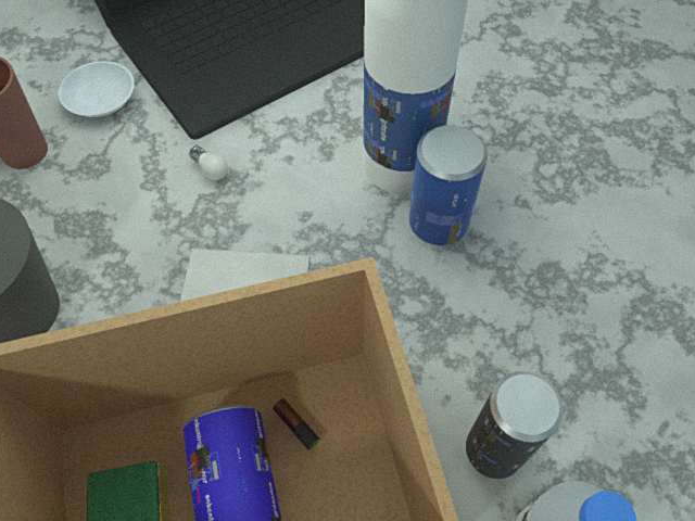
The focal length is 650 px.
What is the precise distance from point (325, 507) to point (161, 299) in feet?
0.87

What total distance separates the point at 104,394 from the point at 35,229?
25.0 centimetres

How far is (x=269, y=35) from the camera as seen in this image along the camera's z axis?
84.0cm

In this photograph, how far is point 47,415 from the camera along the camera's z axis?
561 mm

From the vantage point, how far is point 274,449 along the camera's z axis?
0.58 m

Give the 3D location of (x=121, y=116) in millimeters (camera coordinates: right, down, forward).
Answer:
(-271, -172, 789)

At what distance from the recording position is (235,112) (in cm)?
77.5

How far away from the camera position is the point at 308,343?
0.57 metres

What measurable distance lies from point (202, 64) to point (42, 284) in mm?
351

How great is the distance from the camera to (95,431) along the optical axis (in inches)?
23.47

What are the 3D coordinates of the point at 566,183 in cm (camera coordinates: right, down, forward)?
(24.8, -8.7, 73.2)

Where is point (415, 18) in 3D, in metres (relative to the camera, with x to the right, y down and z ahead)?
(0.055, -0.195, 0.525)

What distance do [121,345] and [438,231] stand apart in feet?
1.08

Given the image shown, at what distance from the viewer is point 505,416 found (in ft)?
1.52

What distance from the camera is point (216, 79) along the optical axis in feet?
2.63

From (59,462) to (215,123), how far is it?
40.0cm

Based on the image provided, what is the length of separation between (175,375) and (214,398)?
0.06 m

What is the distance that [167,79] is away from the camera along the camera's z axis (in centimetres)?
80.2
